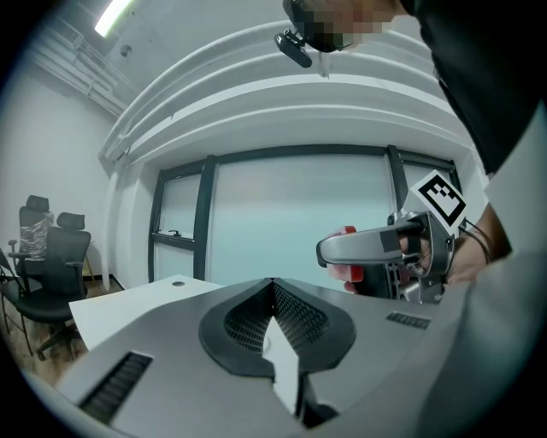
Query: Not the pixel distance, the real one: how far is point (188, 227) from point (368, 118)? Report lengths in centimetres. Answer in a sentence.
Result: The estimated distance from point (368, 118) to point (188, 227) is 187.6 cm.
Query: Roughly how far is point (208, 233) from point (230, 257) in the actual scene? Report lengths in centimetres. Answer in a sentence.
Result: From point (208, 233) to point (230, 257) it is 31.8 cm.
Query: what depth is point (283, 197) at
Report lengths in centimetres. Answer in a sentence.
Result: Relative to the camera, point (283, 197) sits at a depth of 105.0 cm.
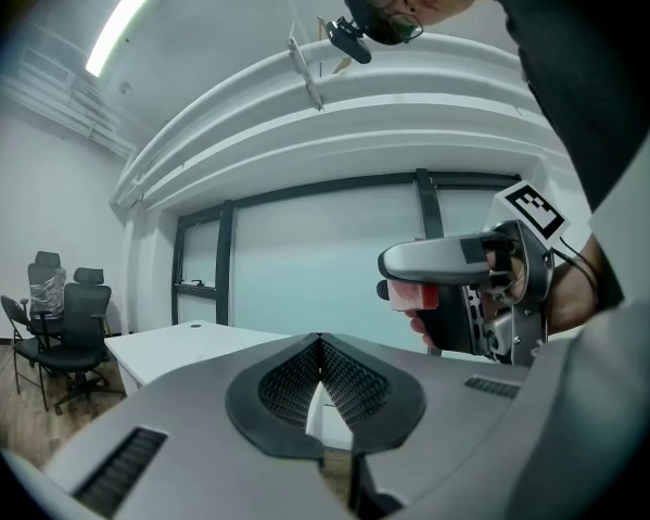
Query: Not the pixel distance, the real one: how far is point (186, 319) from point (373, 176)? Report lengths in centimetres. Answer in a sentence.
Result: The estimated distance from point (373, 176) to point (186, 319) is 252.1 cm.
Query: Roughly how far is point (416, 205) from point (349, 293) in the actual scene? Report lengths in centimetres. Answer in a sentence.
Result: From point (416, 205) to point (349, 293) it is 79.5 cm.
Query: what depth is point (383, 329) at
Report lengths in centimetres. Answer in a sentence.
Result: Relative to the camera, point (383, 329) sits at a depth of 105.4 cm.
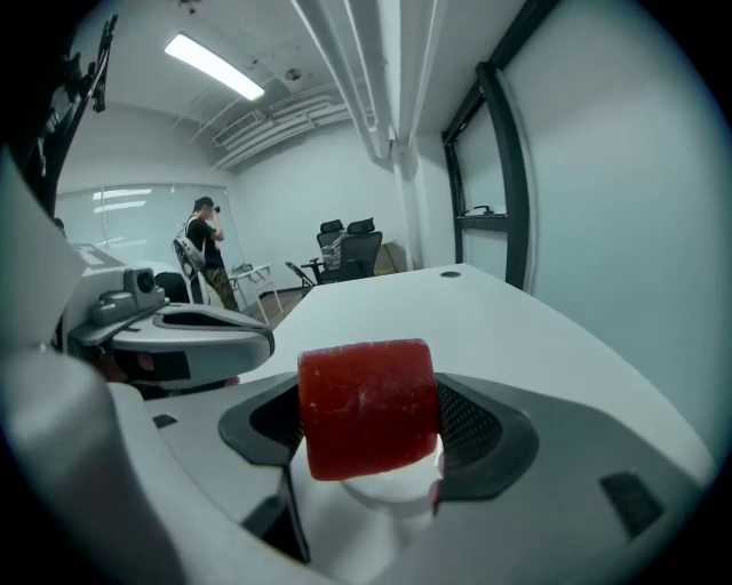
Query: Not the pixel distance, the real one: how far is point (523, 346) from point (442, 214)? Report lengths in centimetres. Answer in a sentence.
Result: The estimated distance from point (442, 214) to point (523, 346) is 171.2 cm.
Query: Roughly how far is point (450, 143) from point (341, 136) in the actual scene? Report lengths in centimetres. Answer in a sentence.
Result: From point (450, 143) to point (341, 136) it is 189.4 cm.
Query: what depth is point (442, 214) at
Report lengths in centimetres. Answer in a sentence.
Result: Relative to the camera, point (442, 214) sits at a depth of 159.4 cm.
